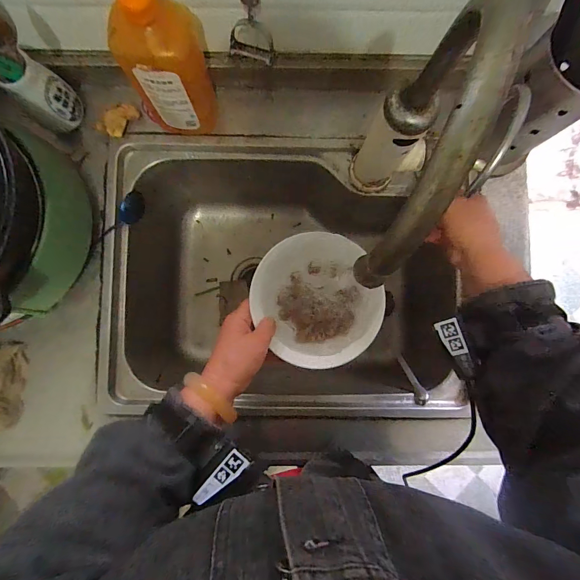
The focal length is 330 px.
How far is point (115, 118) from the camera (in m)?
0.492
